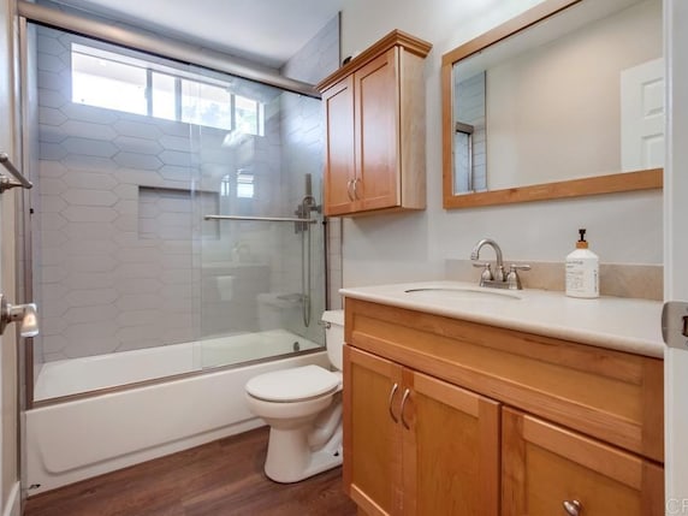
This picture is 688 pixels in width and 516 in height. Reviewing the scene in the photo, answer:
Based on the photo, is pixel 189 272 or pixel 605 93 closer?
pixel 605 93

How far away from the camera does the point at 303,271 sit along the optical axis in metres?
2.62

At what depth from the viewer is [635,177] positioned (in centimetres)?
104

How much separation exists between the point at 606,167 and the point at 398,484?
1.21 meters

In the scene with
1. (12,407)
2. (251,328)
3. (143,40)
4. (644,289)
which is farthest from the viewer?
(251,328)

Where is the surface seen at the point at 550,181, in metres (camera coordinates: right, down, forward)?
(0.74, -0.28, 1.26)

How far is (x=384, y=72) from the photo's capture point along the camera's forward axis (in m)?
1.70

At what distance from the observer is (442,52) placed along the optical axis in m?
1.64

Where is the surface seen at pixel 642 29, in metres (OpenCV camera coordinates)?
(0.90, -0.69, 1.05)

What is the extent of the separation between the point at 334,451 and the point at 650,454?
155 cm

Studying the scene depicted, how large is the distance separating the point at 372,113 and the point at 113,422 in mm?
1982

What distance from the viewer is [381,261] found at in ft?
6.70

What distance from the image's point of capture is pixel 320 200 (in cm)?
257

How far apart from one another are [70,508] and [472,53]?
2553 millimetres

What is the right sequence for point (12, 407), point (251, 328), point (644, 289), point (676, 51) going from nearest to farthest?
point (676, 51) < point (644, 289) < point (12, 407) < point (251, 328)

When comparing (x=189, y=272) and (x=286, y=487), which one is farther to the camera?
(x=189, y=272)

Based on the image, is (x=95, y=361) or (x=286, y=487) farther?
(x=95, y=361)

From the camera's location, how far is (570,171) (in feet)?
3.95

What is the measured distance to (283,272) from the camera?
2.63m

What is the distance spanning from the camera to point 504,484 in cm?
83

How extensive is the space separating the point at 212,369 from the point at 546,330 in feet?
6.21

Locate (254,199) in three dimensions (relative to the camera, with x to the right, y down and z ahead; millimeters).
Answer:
(-623, -413, 2537)

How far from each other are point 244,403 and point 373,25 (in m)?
2.34
